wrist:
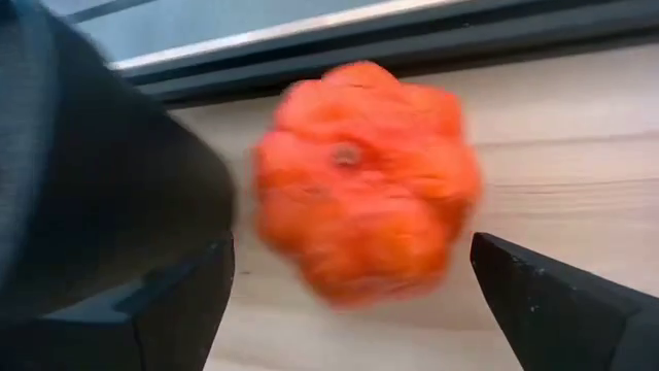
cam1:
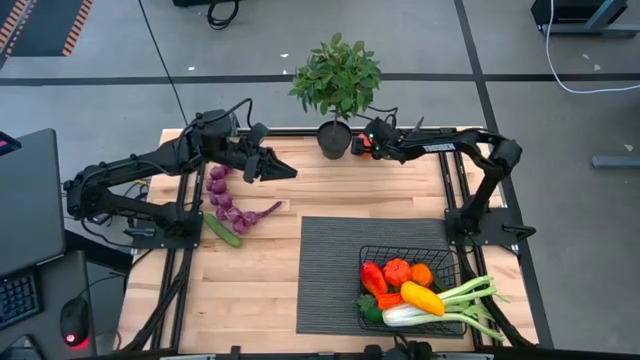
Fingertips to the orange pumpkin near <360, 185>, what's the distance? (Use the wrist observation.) 2.5 centimetres.
